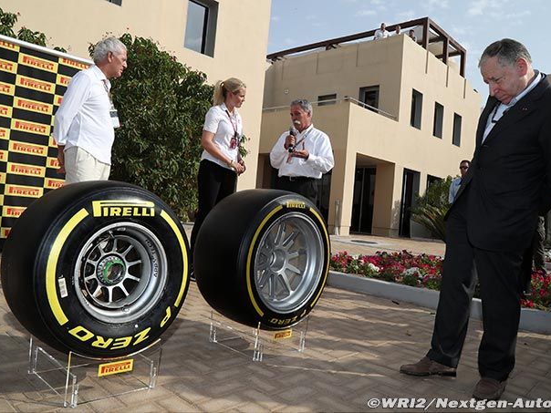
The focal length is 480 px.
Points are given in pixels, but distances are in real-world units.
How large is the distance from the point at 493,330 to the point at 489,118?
1348mm

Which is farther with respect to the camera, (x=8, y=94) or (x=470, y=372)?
(x=8, y=94)

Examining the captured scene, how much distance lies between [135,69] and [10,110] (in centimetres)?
394

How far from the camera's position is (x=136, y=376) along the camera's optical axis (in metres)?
2.77

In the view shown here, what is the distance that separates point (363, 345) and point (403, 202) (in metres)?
16.5

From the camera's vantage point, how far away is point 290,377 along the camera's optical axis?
2901 millimetres

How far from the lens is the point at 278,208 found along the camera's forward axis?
3.12m

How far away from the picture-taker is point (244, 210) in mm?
3101

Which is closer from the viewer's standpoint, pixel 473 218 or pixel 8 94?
pixel 473 218

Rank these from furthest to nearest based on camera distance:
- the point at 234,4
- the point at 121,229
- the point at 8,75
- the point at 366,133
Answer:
1. the point at 366,133
2. the point at 234,4
3. the point at 8,75
4. the point at 121,229

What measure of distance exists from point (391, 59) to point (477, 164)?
1630 centimetres

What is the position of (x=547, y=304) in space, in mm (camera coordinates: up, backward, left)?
(-1083, -5155, -2993)

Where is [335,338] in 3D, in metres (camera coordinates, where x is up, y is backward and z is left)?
(-1.07, -3.83, -0.48)

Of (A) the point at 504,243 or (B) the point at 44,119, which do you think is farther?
(B) the point at 44,119

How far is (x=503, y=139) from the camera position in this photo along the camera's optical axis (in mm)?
2842

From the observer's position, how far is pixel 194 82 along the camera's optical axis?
1077 cm

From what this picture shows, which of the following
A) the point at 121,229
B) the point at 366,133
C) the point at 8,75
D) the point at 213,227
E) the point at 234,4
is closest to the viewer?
the point at 121,229

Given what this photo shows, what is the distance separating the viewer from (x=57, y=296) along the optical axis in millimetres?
2251

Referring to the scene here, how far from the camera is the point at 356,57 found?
1919cm

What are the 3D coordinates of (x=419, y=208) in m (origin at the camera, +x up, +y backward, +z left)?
(-0.07, -17.02, -5.18)

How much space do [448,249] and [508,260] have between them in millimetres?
419

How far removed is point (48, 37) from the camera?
10121mm

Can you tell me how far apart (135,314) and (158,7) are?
1109 centimetres
